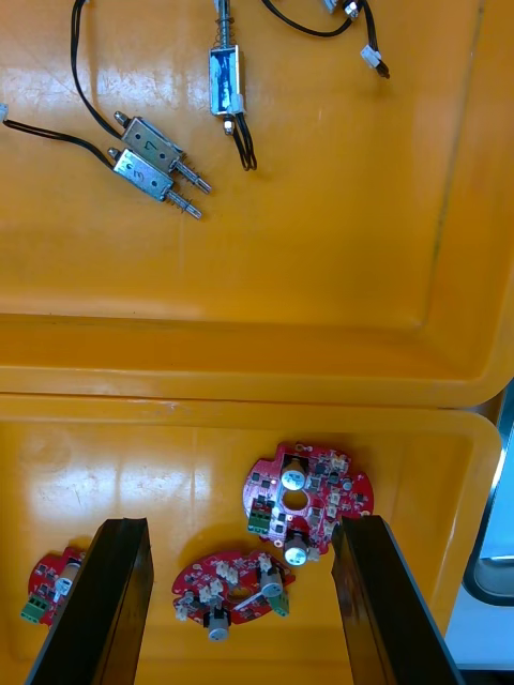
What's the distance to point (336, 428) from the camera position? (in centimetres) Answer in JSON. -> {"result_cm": 21.5}
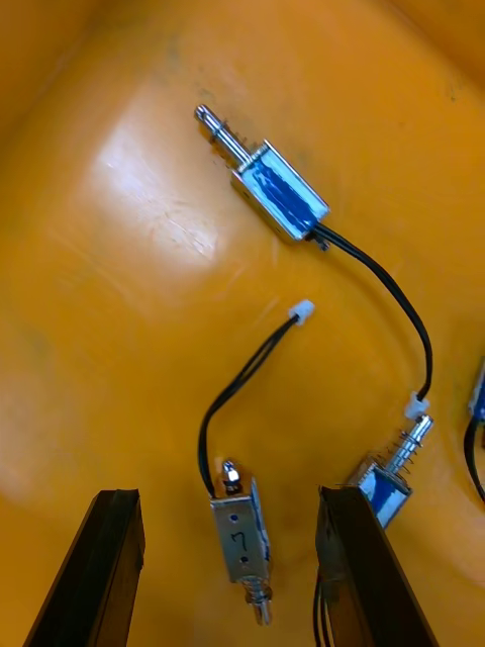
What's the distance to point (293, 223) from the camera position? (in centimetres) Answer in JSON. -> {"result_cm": 12.4}
